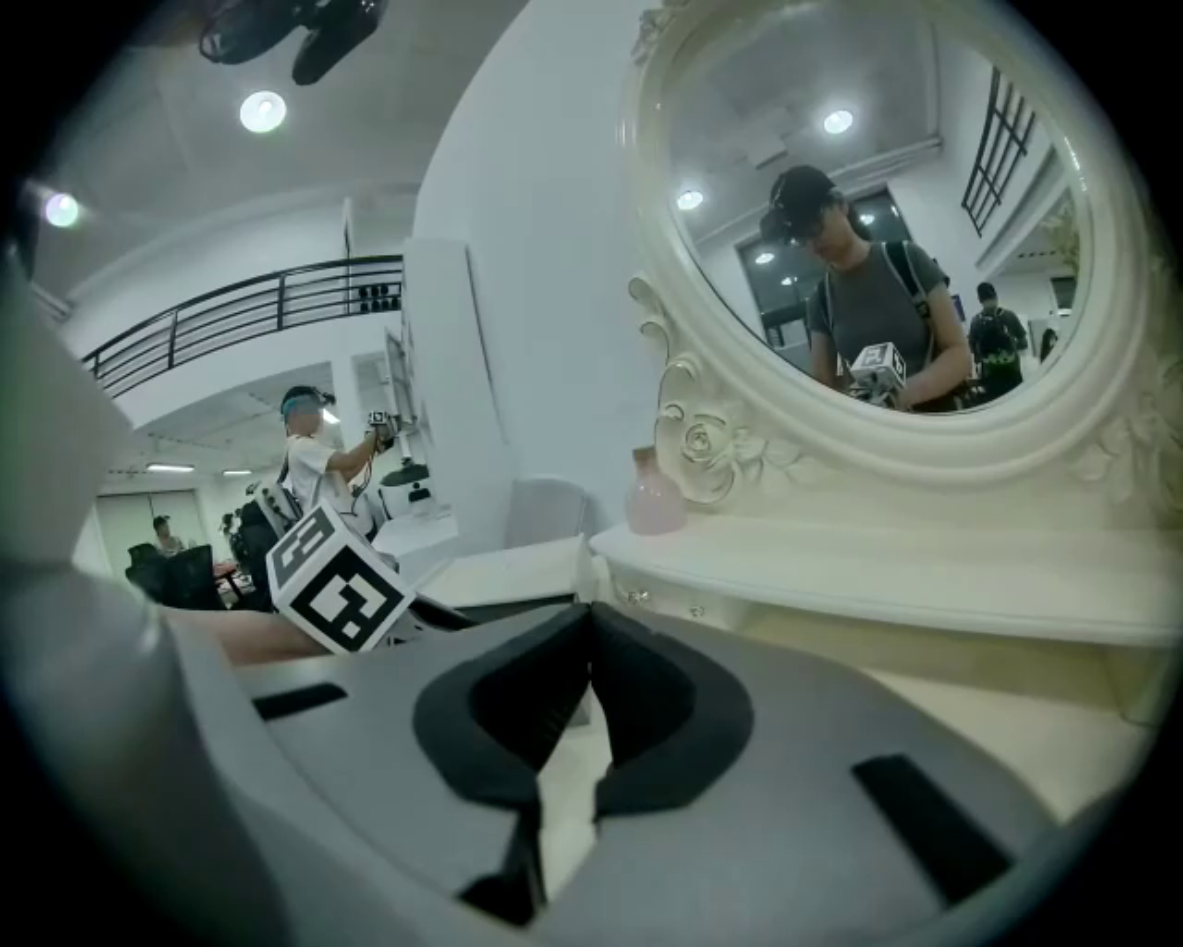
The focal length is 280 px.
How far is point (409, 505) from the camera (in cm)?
182.5
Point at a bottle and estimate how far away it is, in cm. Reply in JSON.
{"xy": [655, 504], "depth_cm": 32.7}
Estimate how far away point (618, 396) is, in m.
0.47
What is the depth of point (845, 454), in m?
0.19
